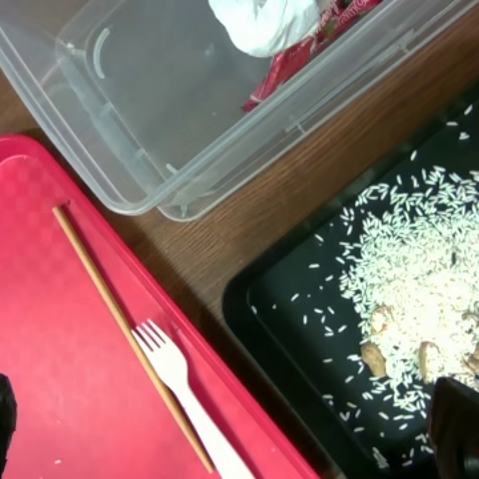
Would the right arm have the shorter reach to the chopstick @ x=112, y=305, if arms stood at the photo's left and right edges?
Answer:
No.
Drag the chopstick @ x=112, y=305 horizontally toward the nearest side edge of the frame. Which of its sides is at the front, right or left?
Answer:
Left.
